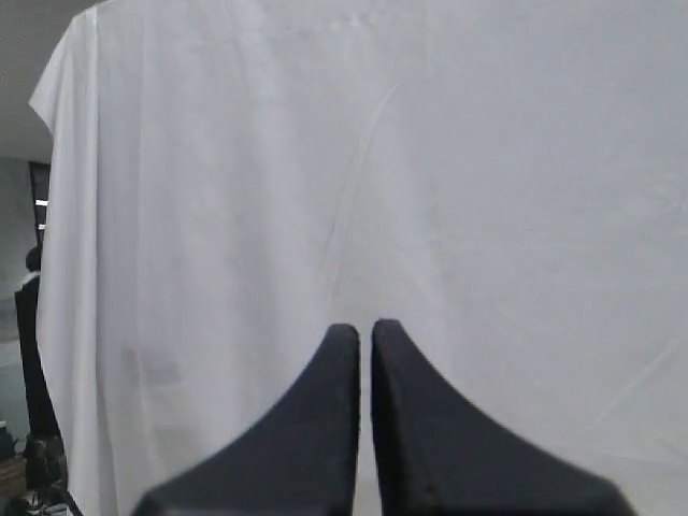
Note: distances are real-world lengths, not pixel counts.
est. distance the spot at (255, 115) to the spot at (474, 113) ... 33 cm.
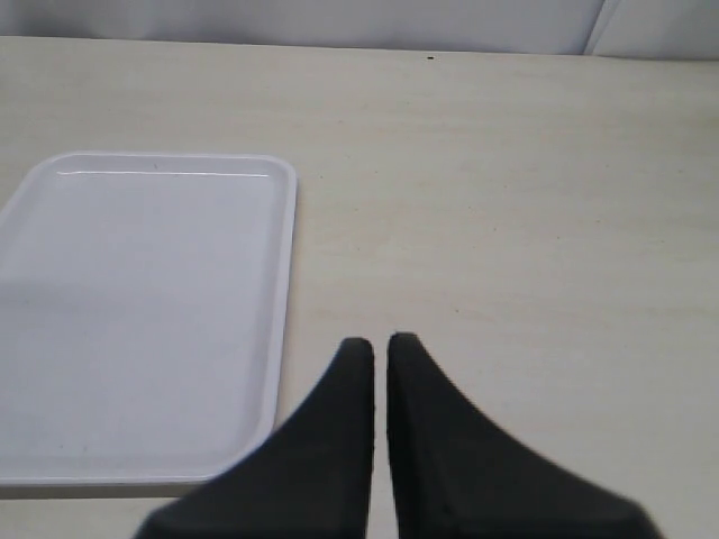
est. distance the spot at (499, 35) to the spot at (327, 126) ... 26 cm.
